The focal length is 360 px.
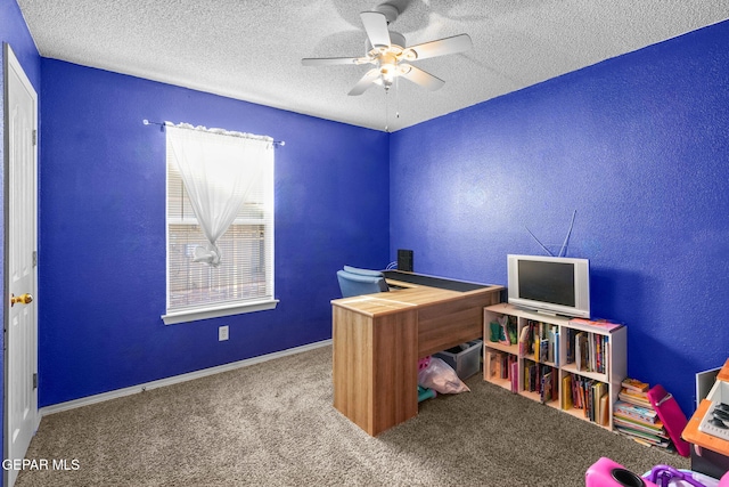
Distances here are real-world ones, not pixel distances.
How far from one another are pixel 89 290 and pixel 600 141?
3.92 m

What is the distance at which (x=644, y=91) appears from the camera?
2.41 m

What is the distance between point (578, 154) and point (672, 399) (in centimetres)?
177

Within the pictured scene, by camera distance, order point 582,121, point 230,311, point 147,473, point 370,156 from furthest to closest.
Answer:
point 370,156, point 230,311, point 582,121, point 147,473

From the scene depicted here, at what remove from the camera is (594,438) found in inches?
86.7

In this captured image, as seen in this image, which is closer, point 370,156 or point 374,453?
point 374,453

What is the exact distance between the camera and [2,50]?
5.21ft

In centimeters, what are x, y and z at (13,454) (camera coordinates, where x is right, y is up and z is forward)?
(-172, -103, 175)

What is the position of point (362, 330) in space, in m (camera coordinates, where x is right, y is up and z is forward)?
(-0.01, -0.56, 2.32)

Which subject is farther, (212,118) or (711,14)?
(212,118)

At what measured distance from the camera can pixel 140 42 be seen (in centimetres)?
229

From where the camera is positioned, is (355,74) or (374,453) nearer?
(374,453)

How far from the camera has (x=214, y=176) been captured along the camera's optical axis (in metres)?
3.13

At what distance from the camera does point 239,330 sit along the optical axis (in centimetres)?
333

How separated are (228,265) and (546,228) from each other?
111 inches

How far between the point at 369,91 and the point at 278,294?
2099 mm

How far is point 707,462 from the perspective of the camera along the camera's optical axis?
1535 mm

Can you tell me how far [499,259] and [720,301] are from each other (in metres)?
1.50

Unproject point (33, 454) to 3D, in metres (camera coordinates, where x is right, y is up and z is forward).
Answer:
(-1.87, -1.19, 2.02)

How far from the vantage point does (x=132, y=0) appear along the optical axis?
6.13ft

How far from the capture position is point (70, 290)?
8.39 feet

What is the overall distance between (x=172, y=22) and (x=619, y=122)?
298 centimetres

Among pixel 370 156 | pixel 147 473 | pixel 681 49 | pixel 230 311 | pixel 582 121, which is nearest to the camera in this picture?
pixel 147 473
